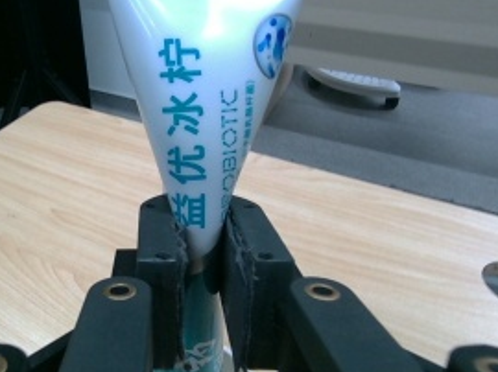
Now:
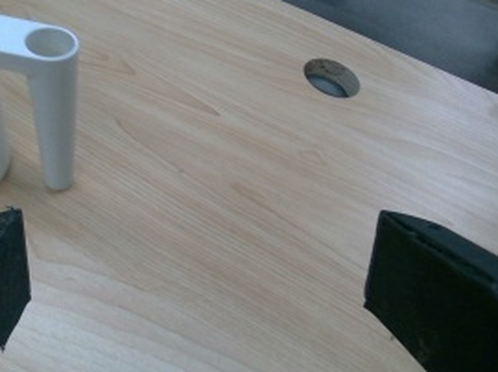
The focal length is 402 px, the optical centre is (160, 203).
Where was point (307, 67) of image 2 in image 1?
[483, 274]
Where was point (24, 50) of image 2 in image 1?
out of view
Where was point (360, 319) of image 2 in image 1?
out of view
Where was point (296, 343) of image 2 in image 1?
out of view
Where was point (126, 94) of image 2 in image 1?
hidden
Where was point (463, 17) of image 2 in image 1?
out of view
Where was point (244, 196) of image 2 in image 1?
out of view
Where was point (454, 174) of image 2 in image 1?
out of view
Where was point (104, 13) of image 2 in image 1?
hidden
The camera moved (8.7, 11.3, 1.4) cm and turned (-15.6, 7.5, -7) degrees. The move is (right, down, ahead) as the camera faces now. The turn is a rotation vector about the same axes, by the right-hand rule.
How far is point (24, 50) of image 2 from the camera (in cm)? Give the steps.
In image 1: out of view, so can't triangulate
Depth by eye ~ 15.4 cm
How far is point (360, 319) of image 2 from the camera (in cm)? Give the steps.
In image 1: out of view, so can't triangulate
Depth by eye ~ 22.2 cm
